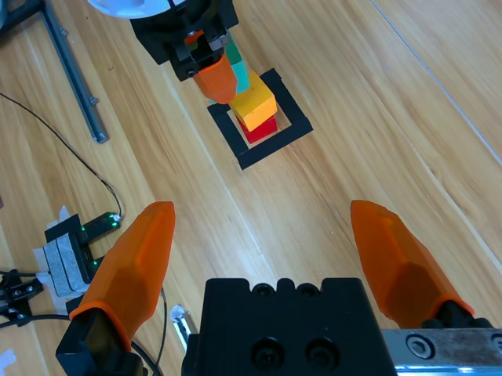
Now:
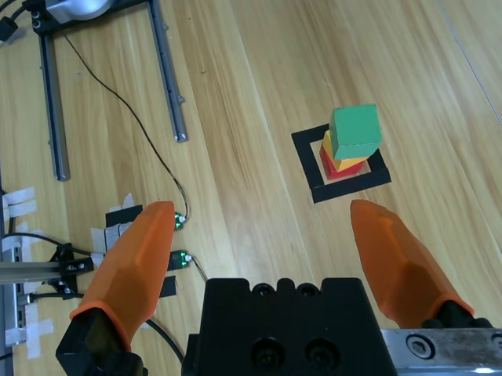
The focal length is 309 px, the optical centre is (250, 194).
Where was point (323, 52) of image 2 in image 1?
hidden
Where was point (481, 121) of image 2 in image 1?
[388, 48]
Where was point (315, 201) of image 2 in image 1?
[243, 168]
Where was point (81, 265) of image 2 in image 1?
[30, 288]
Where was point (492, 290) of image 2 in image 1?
[431, 211]
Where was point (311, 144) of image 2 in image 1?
[228, 112]
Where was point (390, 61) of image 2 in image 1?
[289, 11]
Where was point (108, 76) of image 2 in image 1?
[20, 95]
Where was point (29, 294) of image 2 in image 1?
out of view
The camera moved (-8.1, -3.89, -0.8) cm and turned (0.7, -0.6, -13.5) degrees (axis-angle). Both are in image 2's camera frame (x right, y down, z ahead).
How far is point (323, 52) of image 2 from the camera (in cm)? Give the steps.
Match in image 1: hidden, so can't triangulate
Depth: about 44.2 cm
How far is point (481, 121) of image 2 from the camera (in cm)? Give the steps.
Match in image 1: (388, 48)
Lens distortion: small
With the camera's turn undone = (388, 48) rotated by (-0.7, 0.6, 13.5) degrees = (421, 88)
Shift in x = 421 - 481 = -60 px
Pixels from centre = 421 - 250 = 171 px
Depth = (focal length * move right - pixels from centre * move ahead) / shift = (309 * (-8.1) - 171 * (-0.8)) / (-60) = (-2502.9 - (-136.8)) / (-60) = -2366.1 / (-60) = 39.4 cm
